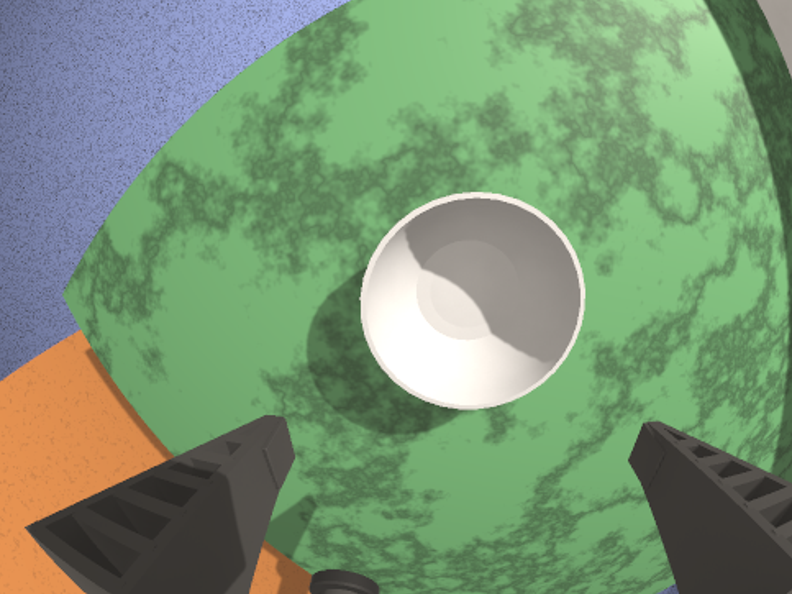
<question>How far to the left or right of where the gripper is pointing is the bowl at (x=473, y=301), in cm? Answer in a sentence.</question>
<answer>It comes to 1.2 centimeters right.</answer>
<question>How far should the hand move laterally to line up with the spot at (x=259, y=404), in cm? Tell me briefly.</question>
<answer>Looks like 15.3 centimeters left.</answer>
<question>Give me the in-plane correction for aiming the gripper at the spot at (x=650, y=151). I need it in cm. Answer in a sentence.</question>
<answer>The offset is 13.7 centimeters right and 10.7 centimeters up.</answer>
